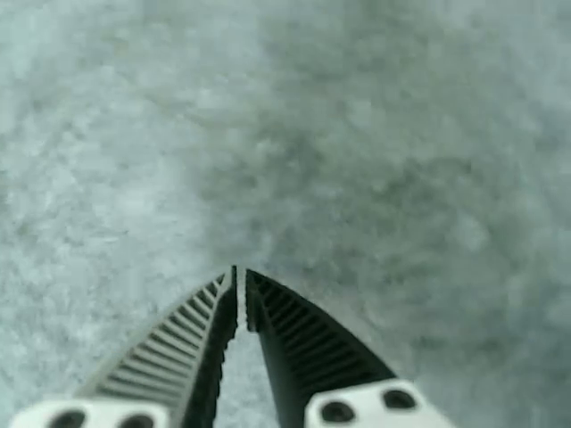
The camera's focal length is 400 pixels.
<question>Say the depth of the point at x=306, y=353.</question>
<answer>About 9.1 cm.</answer>
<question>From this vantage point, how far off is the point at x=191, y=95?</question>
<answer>About 12.4 cm.</answer>
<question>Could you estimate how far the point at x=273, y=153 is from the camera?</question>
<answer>About 12.4 cm.</answer>
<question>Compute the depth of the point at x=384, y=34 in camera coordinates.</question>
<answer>About 11.6 cm.</answer>
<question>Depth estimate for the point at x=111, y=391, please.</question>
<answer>About 7.8 cm.</answer>
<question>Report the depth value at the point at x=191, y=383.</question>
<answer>About 8.1 cm.</answer>
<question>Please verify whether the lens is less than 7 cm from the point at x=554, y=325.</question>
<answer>No.</answer>
